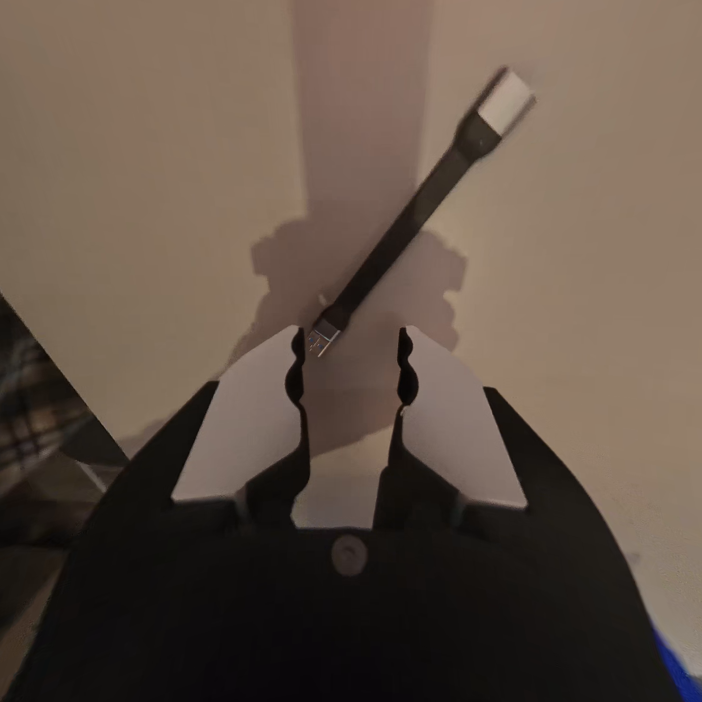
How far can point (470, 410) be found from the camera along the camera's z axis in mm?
83

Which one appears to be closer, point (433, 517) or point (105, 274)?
point (433, 517)

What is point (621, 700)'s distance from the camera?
3.6 cm

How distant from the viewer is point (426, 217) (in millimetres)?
130

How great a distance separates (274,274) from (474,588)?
0.146 meters

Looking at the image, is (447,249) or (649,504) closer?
(447,249)

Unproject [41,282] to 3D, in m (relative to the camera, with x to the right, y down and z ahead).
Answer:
(-0.182, -0.040, 0.174)

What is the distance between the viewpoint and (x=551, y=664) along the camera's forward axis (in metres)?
0.039

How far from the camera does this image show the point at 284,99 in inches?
4.58

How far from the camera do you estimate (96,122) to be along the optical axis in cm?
12.8

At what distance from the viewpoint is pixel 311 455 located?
0.739ft

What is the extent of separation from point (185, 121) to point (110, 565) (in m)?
0.155

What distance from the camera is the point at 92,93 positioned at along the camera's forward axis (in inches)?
4.83

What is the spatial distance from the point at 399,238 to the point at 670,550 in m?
0.323

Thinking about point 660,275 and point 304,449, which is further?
point 660,275

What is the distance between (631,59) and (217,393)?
175 millimetres

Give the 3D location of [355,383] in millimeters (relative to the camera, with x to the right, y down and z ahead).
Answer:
(3, 21, 185)

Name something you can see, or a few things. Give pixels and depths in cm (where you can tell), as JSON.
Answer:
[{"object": "white table", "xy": [152, 190], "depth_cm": 14.0}, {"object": "pale square connector", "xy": [505, 100], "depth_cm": 10.7}, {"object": "short flat black USB cable", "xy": [402, 243]}, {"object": "blue insert", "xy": [323, 339], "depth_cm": 16.8}]
